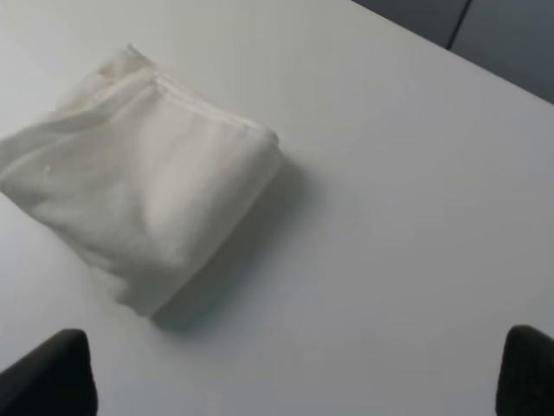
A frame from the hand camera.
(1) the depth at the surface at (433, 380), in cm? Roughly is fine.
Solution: 38 cm.
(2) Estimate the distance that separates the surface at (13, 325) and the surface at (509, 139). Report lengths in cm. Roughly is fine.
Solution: 43 cm.
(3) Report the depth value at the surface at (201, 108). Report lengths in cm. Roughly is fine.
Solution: 43 cm.
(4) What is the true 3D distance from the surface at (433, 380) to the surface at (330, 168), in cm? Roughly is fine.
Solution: 19 cm.
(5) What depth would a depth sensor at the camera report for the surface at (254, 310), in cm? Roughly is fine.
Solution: 41 cm.
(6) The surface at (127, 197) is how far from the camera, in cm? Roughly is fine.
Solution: 39 cm.
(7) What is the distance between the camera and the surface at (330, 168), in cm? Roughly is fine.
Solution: 45 cm.
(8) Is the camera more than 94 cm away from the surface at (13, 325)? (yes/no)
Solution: No.
